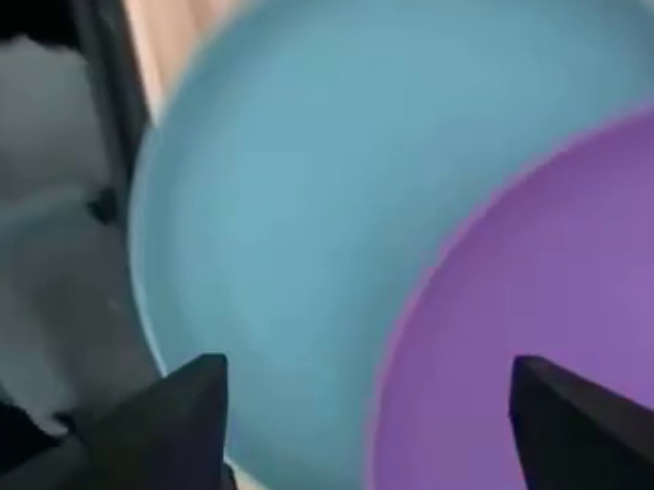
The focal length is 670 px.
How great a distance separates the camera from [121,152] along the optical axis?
0.235 meters

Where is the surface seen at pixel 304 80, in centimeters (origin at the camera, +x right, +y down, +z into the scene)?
(-0.8, -5.4, 22.0)

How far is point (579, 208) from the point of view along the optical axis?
0.168 m

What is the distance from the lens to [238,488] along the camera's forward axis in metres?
0.228

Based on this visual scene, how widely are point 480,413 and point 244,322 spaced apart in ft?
0.282

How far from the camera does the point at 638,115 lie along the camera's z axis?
154 millimetres

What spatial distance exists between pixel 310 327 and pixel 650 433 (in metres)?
0.151

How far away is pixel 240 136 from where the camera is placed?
0.226 meters

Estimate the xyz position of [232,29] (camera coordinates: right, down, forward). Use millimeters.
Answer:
(-31, -70, 217)

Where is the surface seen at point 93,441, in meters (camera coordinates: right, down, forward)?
(-0.025, 0.021, 0.069)

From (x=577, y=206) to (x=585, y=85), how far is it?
0.049 metres

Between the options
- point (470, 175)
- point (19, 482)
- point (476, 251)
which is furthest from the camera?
point (470, 175)

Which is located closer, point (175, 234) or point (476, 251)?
point (476, 251)

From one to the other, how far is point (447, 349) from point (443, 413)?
0.017 metres

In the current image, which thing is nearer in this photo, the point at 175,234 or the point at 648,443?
the point at 648,443

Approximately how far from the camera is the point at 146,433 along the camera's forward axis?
7.1 centimetres

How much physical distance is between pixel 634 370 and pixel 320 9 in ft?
0.467

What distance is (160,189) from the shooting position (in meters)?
0.224

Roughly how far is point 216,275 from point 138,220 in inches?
1.26

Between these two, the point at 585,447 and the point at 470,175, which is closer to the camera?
the point at 585,447

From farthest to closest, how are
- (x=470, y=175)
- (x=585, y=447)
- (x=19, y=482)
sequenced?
(x=470, y=175) > (x=585, y=447) > (x=19, y=482)

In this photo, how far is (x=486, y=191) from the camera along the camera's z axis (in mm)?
207

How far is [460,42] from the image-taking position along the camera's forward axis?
0.675ft
